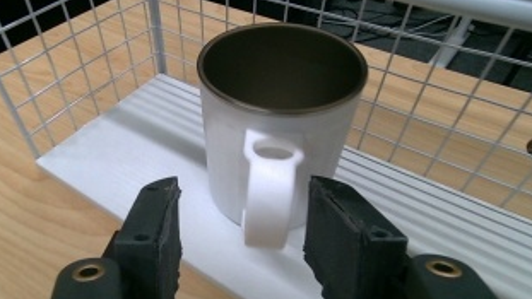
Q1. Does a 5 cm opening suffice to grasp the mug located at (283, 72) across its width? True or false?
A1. False

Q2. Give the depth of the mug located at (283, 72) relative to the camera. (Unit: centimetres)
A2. Estimated at 24.2 cm.

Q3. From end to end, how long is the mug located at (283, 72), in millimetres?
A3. Roughly 125 mm.

